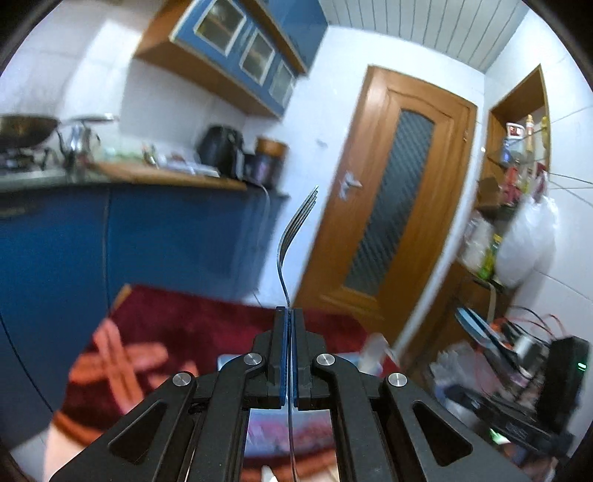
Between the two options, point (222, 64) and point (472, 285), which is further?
point (222, 64)

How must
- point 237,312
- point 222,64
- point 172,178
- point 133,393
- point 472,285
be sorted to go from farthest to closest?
point 222,64 > point 472,285 > point 172,178 > point 237,312 > point 133,393

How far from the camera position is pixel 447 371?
457 millimetres

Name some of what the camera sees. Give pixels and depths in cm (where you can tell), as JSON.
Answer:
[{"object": "metal fork", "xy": [287, 238]}, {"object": "red patterned tablecloth", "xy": [193, 326], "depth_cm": 36.1}]

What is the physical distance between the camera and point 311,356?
0.08m

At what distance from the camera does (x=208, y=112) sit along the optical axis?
116.7 centimetres

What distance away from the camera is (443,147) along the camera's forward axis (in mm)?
1145

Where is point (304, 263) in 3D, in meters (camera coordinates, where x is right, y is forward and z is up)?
(0.093, 1.632, -0.071)

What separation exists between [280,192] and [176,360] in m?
1.44

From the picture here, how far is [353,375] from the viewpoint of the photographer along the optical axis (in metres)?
0.07

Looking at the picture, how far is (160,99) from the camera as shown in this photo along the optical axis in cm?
82.0

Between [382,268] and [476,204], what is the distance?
0.77 metres

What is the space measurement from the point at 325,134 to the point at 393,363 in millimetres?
1442

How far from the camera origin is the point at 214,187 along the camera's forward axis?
83.7cm

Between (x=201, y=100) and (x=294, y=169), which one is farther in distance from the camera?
(x=294, y=169)

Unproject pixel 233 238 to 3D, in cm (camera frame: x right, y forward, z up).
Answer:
(-29.8, 114.4, 7.8)

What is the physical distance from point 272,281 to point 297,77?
1.60m

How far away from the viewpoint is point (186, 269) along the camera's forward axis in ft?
2.85
